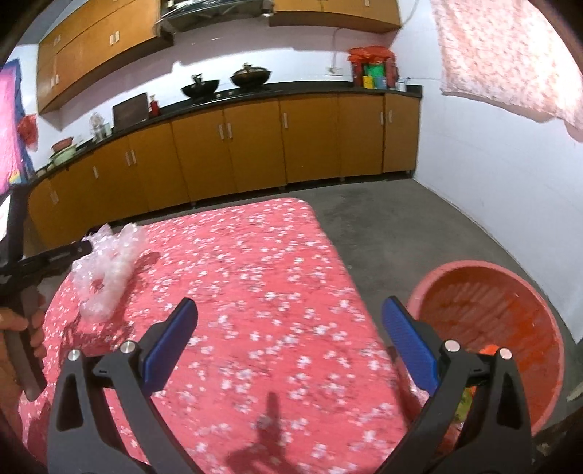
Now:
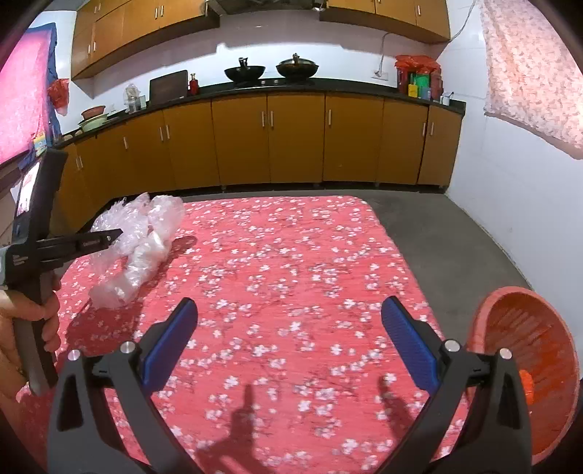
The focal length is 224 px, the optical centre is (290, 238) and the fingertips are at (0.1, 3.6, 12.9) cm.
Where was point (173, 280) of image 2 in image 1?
[134, 293]
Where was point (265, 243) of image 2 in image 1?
[206, 251]
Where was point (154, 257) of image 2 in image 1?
[122, 277]
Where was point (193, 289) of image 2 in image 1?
[148, 298]
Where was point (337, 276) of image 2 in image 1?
[264, 273]
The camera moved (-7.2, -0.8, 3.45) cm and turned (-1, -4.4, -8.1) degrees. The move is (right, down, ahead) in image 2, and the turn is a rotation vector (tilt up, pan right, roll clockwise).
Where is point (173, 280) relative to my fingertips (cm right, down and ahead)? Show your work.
In image 1: (134, 293)
Lens distortion: too large to triangulate
Depth ≈ 24.1 cm
Right of the camera ≈ -14.1 cm
Down from the camera ≈ 5.1 cm
From the fingertips = (right, down, depth) - fingertips = (-14.1, 5.1, 24.1) - (0.1, 3.6, 12.9) = (-14.2, 1.5, 11.2) cm
Is that point where the fingertips would close? no
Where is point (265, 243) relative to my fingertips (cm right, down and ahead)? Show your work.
In image 1: (206, 251)
Lens distortion: too large to triangulate
Depth ≈ 30.2 cm
Right of the camera = (x - centre x) × depth / focal length = (265 - 290) × 30.2 / 224 = -3.4 cm
Down from the camera = (y - centre y) × depth / focal length = (243 - 238) × 30.2 / 224 = 0.7 cm
From the fingertips = (right, down, depth) - fingertips = (-3.4, 0.7, 30.2) - (0.1, 3.6, 12.9) = (-3.5, -2.9, 17.3) cm
Is that point where the fingertips would close? no
